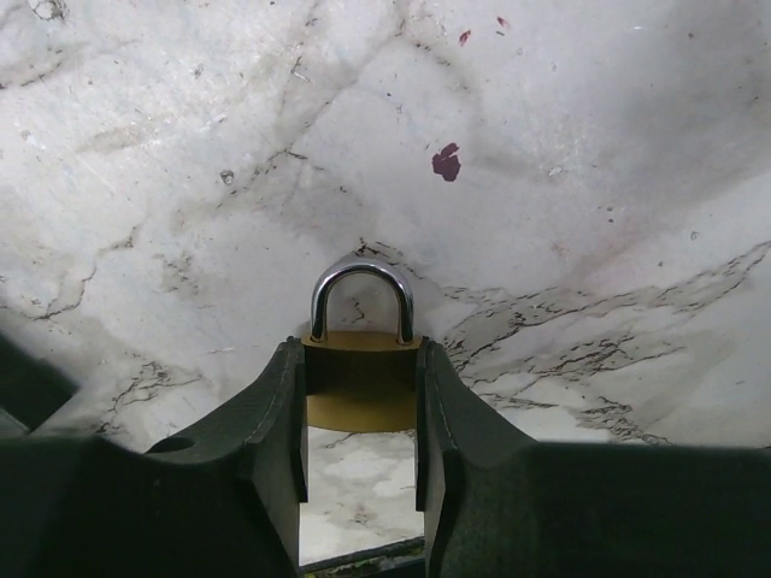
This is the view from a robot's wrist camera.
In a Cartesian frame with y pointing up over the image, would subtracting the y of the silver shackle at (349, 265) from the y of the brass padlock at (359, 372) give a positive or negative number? Negative.
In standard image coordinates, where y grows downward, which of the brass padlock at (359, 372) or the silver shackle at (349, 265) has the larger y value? The brass padlock.
